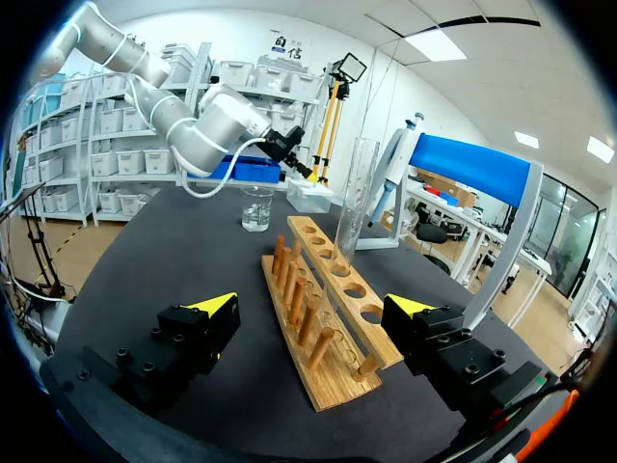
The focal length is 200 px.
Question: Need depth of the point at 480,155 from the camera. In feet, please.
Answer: 0.7 feet

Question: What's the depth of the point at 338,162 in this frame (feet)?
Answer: 8.4 feet

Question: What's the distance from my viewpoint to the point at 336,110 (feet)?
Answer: 6.1 feet

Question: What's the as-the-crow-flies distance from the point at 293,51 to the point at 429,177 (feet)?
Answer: 9.0 feet

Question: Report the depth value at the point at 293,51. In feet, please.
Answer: 5.7 feet

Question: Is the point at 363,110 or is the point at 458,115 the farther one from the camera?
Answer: the point at 458,115

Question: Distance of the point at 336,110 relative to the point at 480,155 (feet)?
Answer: 6.5 feet

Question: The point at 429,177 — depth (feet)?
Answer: 9.5 feet

